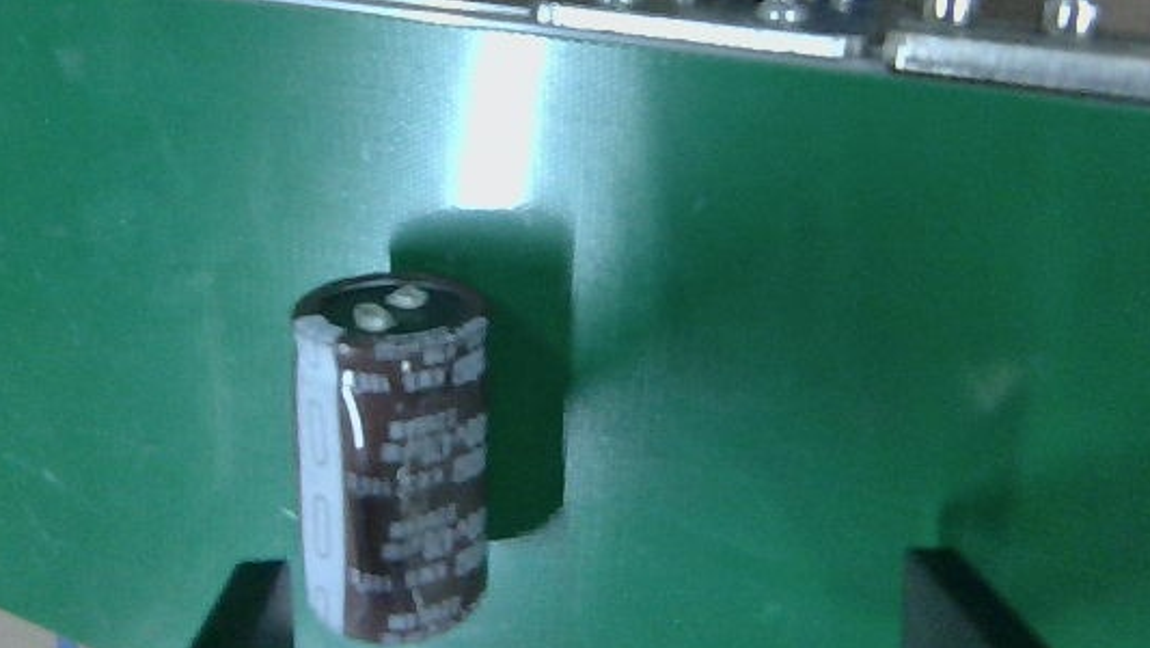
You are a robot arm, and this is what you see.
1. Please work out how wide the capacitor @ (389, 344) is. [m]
Somewhere near 0.028 m.
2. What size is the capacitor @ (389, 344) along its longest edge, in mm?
56 mm end to end.
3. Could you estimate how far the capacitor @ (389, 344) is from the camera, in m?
I'd estimate 0.142 m.
